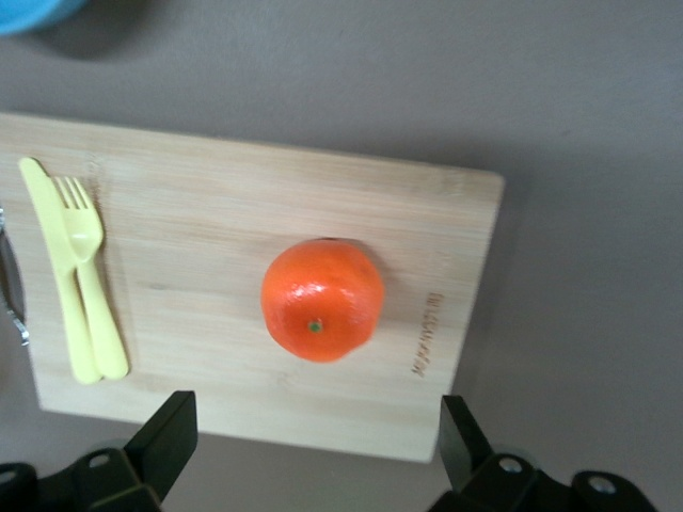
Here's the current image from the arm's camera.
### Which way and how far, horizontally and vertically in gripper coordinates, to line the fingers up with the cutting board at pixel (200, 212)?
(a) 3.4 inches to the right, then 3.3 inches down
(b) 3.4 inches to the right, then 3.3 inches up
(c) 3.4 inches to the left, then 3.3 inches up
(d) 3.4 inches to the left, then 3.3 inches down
(c)

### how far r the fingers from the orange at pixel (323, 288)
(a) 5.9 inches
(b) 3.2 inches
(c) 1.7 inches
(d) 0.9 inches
(b)

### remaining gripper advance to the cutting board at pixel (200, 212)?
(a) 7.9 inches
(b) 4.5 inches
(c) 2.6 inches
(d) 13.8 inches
(b)

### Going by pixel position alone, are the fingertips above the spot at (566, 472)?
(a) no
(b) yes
(b)

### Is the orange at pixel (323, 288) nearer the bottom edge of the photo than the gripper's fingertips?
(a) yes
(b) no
(b)

